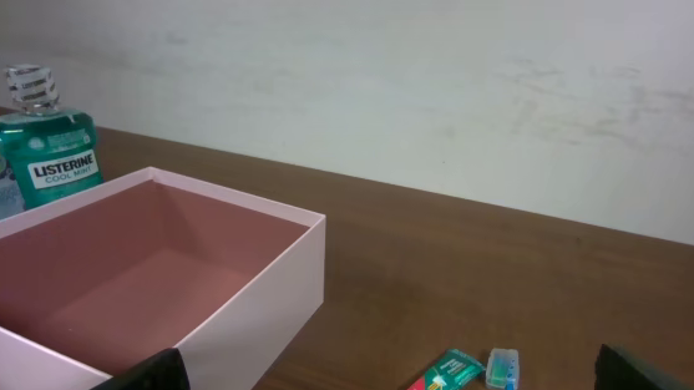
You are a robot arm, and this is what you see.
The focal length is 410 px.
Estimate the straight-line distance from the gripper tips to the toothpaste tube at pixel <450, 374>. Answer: About 22.6 cm from the toothpaste tube at pixel <450, 374>.
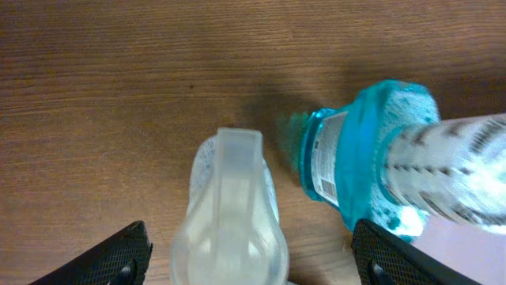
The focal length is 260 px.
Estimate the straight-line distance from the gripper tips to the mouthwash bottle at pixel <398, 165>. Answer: About 5.8 cm from the mouthwash bottle at pixel <398, 165>.
